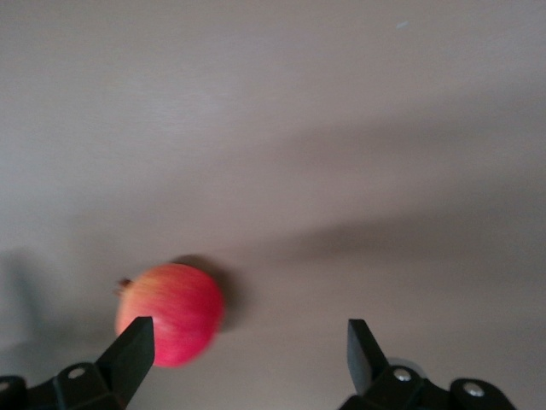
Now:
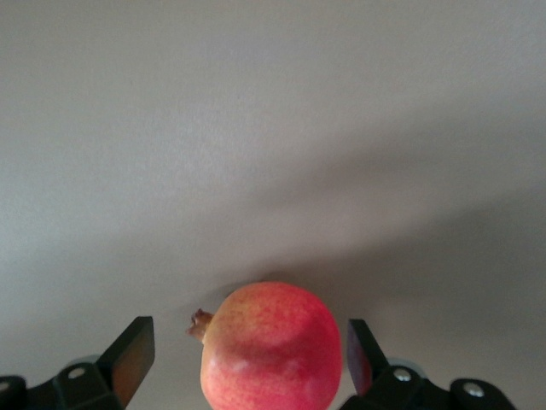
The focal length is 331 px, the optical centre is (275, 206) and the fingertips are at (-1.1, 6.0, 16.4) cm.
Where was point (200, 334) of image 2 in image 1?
[119, 294]
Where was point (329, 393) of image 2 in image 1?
[202, 343]
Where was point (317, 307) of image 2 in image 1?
[203, 285]
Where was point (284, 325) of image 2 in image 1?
[174, 295]
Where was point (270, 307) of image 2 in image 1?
[168, 283]
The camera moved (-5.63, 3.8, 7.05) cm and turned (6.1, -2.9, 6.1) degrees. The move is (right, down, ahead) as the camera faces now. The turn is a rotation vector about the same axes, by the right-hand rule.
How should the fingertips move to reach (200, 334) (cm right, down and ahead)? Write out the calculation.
In image 1: (119, 294)
Lens distortion: small
Corrected for the turn = (119, 294) rotated by (-6.1, 2.9, -6.1) degrees = (146, 346)
Shift in x = 146 − 200 = -54 px
Pixels from centre = 146 − 275 = -129 px
Depth = (focal length × move right − pixels from centre × move ahead) ÷ shift = (331 × (-5.63) − (-129) × 7.05) ÷ (-54) = (-1863.53 − (-909.45)) ÷ (-54) = -954.08 ÷ (-54) = 17.7 cm
Right of the camera = (x − centre x) × depth ÷ focal length = (200 − 275) × 17.7 ÷ 331 = -4.0 cm
Down from the camera = (y − centre y) × depth ÷ focal length = (334 − 206) × 17.7 ÷ 331 = 6.8 cm
Offset = (right, down, depth) − fingertips = (-4.0, 6.8, 17.7) − (-1.1, 6.0, 16.4) = (-2.9, 0.8, 1.3) cm
Between the fingers? maybe
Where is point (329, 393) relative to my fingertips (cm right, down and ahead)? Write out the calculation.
In image 1: (202, 343)
Lens distortion: small
Corrected for the turn = (202, 343) rotated by (-6.1, 2.9, -6.1) degrees = (233, 391)
Shift in x = 233 − 329 = -96 px
Pixels from centre = 233 − 275 = -42 px
Depth = (focal length × move right − pixels from centre × move ahead) ÷ shift = (331 × (-5.63) − (-42) × 7.05) ÷ (-96) = (-1863.53 − (-296.1)) ÷ (-96) = -1567.43 ÷ (-96) = 16.3 cm
Right of the camera = (x − centre x) × depth ÷ focal length = (329 − 275) × 16.3 ÷ 331 = 2.7 cm
Down from the camera = (y − centre y) × depth ÷ focal length = (393 − 206) × 16.3 ÷ 331 = 9.2 cm
Offset = (right, down, depth) − fingertips = (2.7, 9.2, 16.3) − (-1.1, 6.0, 16.4) = (3.8, 3.2, -0.1) cm
Between the fingers? no
